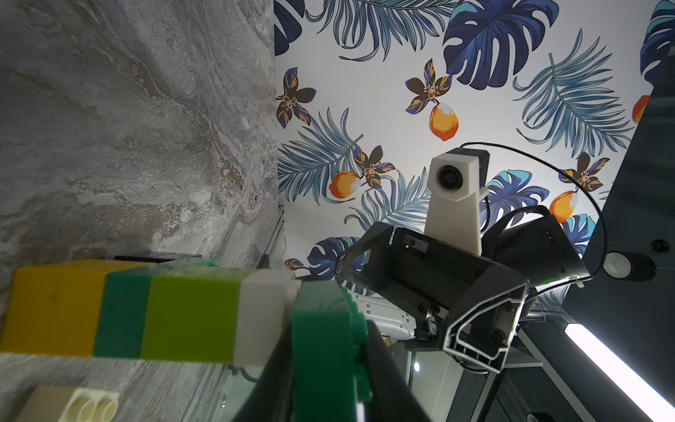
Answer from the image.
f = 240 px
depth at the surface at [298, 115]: 61 centimeters
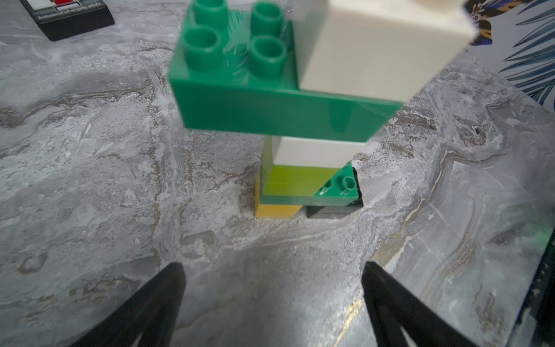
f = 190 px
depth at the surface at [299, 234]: 17 centimeters
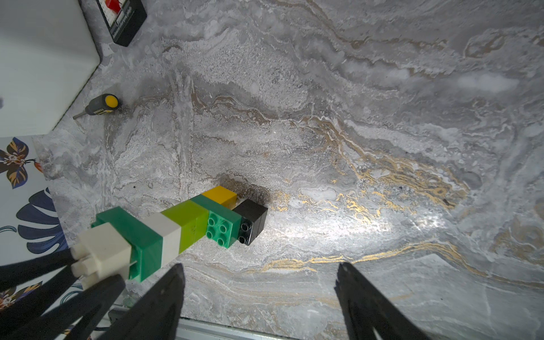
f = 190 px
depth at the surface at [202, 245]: 31 centimeters
